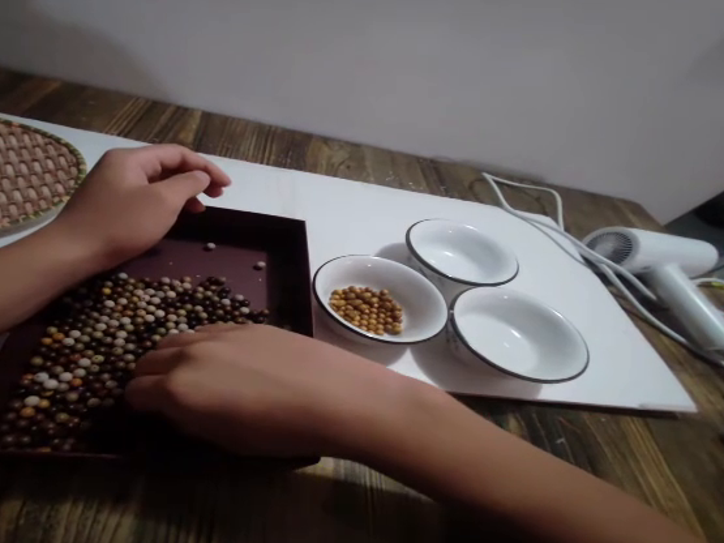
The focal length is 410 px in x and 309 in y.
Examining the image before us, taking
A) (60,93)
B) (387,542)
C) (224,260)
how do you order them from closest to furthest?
(387,542) → (224,260) → (60,93)

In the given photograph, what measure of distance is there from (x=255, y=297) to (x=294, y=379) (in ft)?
0.54

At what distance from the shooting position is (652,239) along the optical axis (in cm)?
54.9

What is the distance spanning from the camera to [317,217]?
44.6cm

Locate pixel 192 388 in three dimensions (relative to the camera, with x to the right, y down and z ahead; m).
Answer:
(-0.071, 0.066, 0.158)

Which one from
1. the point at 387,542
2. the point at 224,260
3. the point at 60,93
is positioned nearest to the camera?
the point at 387,542

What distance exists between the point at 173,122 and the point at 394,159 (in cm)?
31.9

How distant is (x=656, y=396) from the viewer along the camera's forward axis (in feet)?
1.36

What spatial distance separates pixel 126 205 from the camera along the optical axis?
0.21 metres

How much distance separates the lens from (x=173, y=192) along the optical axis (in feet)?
0.75

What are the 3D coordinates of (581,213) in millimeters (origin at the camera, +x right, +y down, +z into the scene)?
(322, -115, 733)

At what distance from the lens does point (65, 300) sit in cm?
25.4

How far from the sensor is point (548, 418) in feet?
1.20

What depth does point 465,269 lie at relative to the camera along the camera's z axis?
1.414 feet

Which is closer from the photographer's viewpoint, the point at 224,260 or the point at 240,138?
the point at 224,260

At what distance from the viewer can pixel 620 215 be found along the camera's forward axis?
0.76 meters

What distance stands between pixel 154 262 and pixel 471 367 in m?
0.28

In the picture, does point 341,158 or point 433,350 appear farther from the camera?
point 341,158

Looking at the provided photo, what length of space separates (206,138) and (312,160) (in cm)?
14.3

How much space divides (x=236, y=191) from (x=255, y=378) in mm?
332

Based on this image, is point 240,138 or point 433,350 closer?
point 433,350

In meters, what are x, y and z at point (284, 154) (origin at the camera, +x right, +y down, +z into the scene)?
(-0.107, -0.204, 0.548)

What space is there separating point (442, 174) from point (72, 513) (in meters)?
0.66
